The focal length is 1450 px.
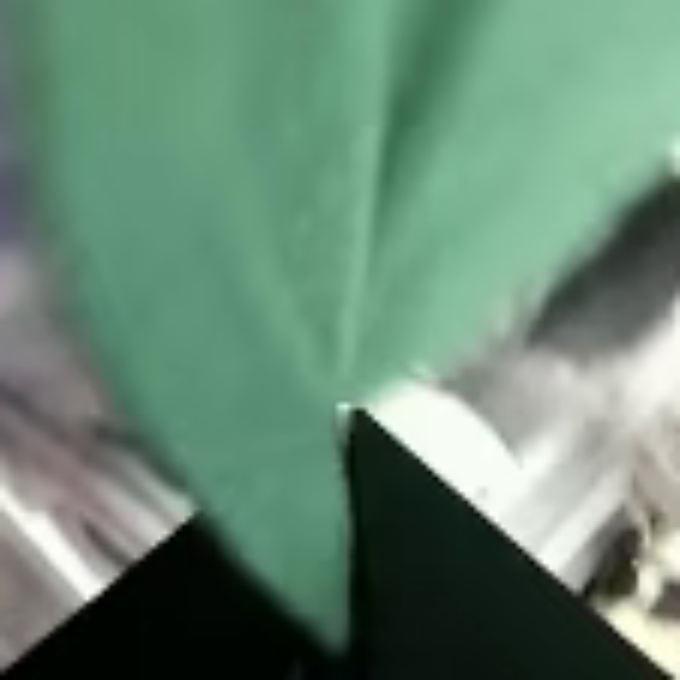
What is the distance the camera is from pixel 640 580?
72.3 cm

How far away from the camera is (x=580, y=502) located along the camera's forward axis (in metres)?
0.554

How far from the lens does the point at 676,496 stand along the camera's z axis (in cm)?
57.0

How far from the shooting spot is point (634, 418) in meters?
0.589

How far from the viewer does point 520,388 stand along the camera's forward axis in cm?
44.0
